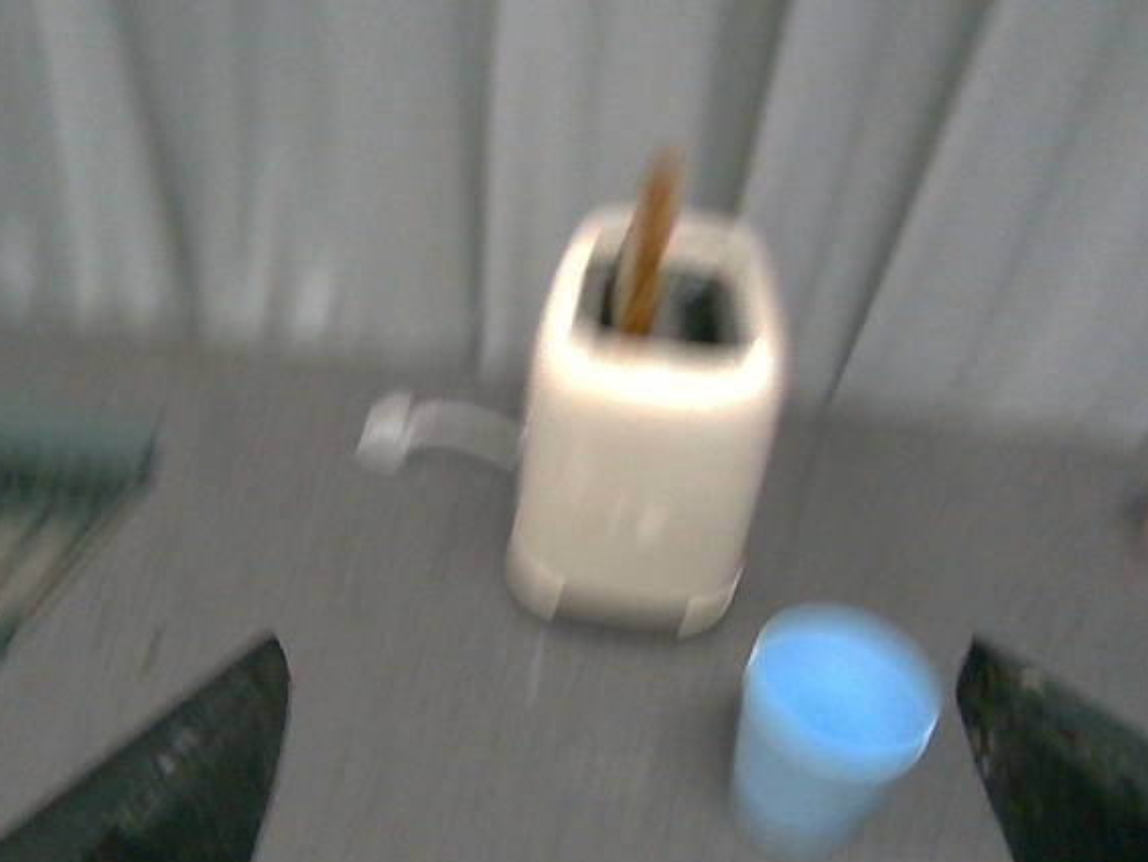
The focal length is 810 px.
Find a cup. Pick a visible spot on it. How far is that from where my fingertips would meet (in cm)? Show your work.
Where the fingertips would meet: at (620, 646), depth: about 10.2 cm
Cup: at (838, 688), depth: about 38.7 cm
Forward = object depth - fingertip depth = 38.7 - 10.2 = 28.5 cm
Right of the fingertips: about 13.4 cm
Down from the fingertips: about 7.3 cm
Distance = sqrt(forward^2 + right^2 + down^2) = sqrt(28.5^2 + 13.4^2 + 7.3^2) = 32.3 cm
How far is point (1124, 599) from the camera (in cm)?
52.3
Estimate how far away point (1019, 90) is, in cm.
53.2
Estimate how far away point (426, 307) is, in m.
0.714
